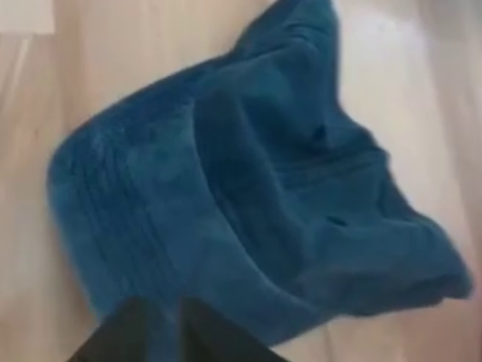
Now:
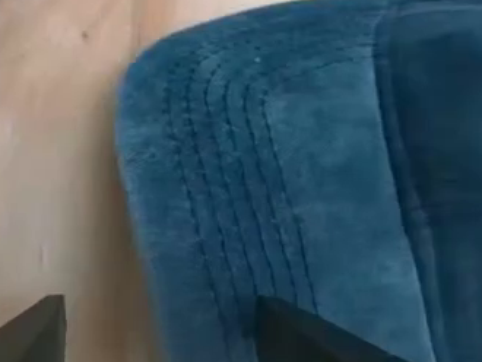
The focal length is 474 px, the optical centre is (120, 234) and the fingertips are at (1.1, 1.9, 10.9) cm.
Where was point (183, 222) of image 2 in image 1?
[84, 227]
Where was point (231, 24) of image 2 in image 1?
[111, 111]
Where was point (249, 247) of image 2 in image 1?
[122, 233]
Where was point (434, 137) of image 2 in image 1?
[220, 147]
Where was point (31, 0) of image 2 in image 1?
[5, 123]
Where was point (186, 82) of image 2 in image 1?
[83, 154]
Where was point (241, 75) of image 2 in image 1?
[113, 142]
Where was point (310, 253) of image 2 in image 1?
[159, 229]
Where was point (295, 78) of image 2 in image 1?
[145, 135]
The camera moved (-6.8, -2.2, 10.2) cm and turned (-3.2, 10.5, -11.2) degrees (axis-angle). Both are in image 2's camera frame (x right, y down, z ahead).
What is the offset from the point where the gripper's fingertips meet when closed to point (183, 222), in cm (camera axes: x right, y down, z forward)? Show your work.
Match in image 1: (84, 227)
Lens distortion: small
Without the rotation = (84, 227) rotated by (3.2, -10.5, 11.2) degrees = (-1, 184)
Parallax in x = -1 − 183 = -184 px
Pixels from centre = -1 − 120 = -121 px
Depth = (focal length × move right − pixels from centre × move ahead) / parallax = (474 × (-6.8) − (-121) × 10.2) / (-184) = (-3223.2 − (-1234.2)) / (-184) = -1989 / (-184) = 10.8 cm
Right of the camera = (x − centre x) × depth / focal length = (183 − 120) × 10.8 / 474 = 1.4 cm
Down from the camera = (y − centre y) × depth / focal length = (222 − 234) × 10.8 / 474 = -0.3 cm
From the fingertips = (right, down, depth) − fingertips = (1.4, -0.3, 10.8) − (1.1, 1.9, 10.9) = (0.3, -2.2, -0.1) cm
Would closing now pinch that exact spot? no
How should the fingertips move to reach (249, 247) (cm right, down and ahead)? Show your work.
Match in image 1: (122, 233)
Lens distortion: small
Without the rotation = (122, 233) rotated by (3.2, -10.5, 11.2) degrees = (37, 198)
Parallax in x = 37 − 249 = -212 px
Pixels from centre = 37 − 120 = -83 px
Depth = (focal length × move right − pixels from centre × move ahead) / parallax = (474 × (-6.8) − (-83) × 10.2) / (-212) = (-3223.2 − (-846.6)) / (-212) = -2376.6 / (-212) = 11.2 cm
Right of the camera = (x − centre x) × depth / focal length = (249 − 120) × 11.2 / 474 = 3.0 cm
Down from the camera = (y − centre y) × depth / focal length = (247 − 234) × 11.2 / 474 = 0.3 cm
From the fingertips = (right, down, depth) − fingertips = (3.0, 0.3, 11.2) − (1.1, 1.9, 10.9) = (1.9, -1.6, 0.3) cm
Would closing now pinch that exact spot? maybe
